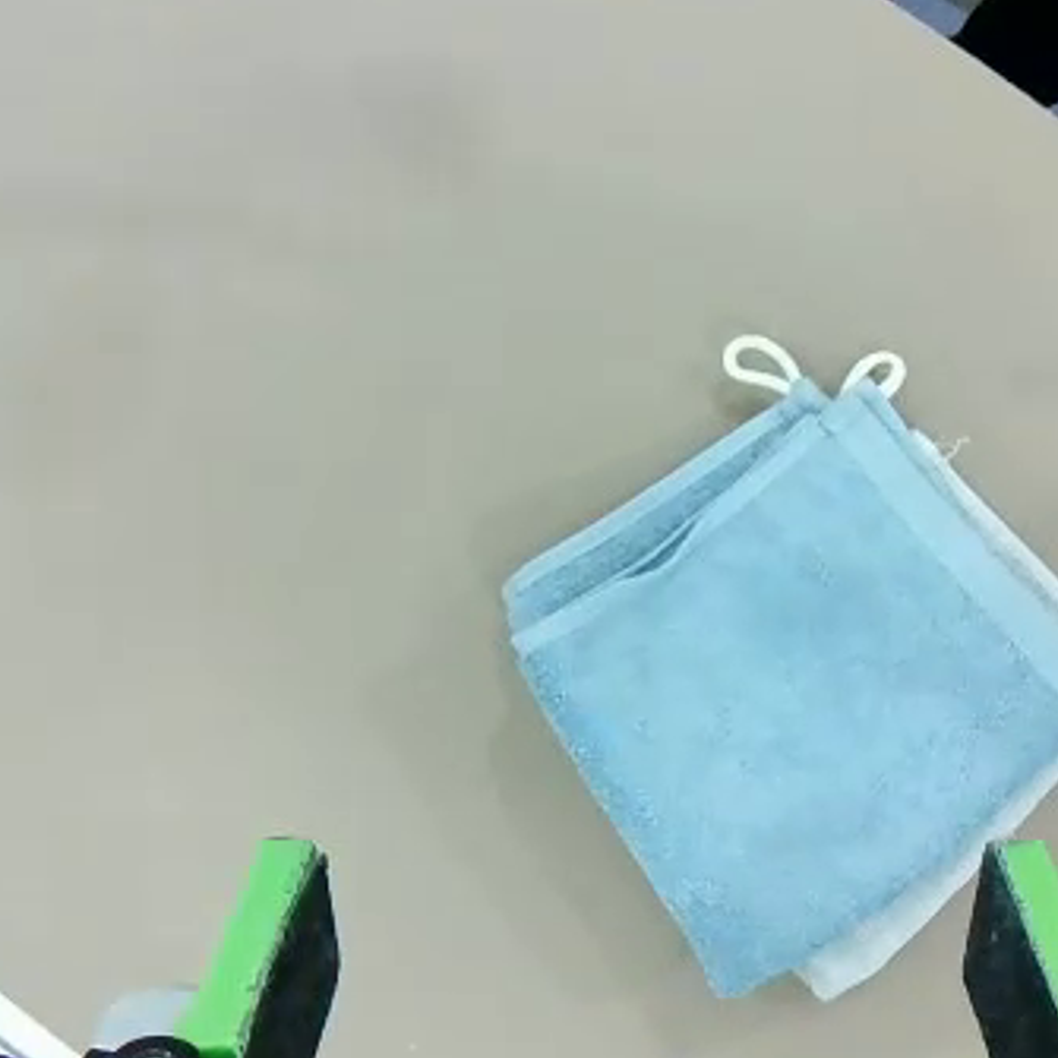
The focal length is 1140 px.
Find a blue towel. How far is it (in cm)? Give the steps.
Position in the image: (791, 667)
Endpoints: (667, 477), (935, 868)
Size in the image = sqrt((935 - 667)**2 + (868 - 477)**2) = 474 px
True size ~ 17.8 cm
Depth = focal length * true size / size in the image = 1140 * 17.8 / 474 = 42.8 cm
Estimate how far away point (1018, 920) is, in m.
0.12
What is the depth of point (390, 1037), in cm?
42.8
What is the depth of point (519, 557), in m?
0.45
